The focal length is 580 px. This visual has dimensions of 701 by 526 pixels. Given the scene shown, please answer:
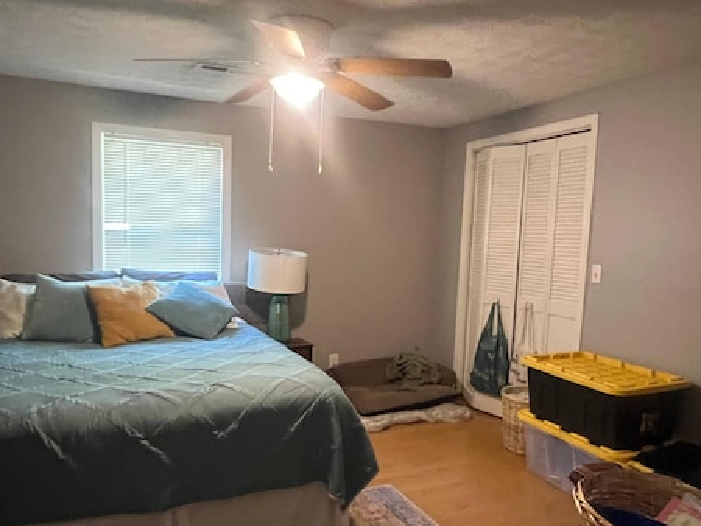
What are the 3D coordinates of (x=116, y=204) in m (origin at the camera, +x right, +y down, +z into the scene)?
(-1.58, -0.39, 3.99)

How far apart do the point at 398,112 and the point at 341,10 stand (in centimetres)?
199

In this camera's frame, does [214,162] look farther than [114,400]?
Yes

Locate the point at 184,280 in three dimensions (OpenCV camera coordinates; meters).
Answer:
(-1.08, 0.12, 3.84)

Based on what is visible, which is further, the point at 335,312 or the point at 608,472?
the point at 335,312

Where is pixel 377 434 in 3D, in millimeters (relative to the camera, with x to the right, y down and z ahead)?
(184, 1155, 3832)

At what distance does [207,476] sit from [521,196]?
2860 mm

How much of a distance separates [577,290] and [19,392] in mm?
2997

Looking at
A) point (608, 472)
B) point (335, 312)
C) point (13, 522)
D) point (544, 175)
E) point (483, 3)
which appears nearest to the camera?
point (608, 472)

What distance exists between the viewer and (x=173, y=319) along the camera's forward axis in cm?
335

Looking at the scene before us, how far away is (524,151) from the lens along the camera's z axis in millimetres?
4029

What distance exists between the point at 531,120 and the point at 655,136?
97 cm

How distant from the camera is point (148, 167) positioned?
406 centimetres

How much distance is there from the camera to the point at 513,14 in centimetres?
234

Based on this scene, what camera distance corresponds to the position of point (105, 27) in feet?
8.88

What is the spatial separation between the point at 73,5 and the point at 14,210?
1.75m

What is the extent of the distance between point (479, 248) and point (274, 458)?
2.72m

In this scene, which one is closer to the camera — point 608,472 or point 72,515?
point 608,472

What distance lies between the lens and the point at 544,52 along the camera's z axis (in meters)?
2.80

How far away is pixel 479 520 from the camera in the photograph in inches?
107

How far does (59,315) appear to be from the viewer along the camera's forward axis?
3.23 meters

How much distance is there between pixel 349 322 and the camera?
15.4 ft

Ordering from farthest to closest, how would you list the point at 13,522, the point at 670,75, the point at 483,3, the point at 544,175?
1. the point at 544,175
2. the point at 670,75
3. the point at 483,3
4. the point at 13,522
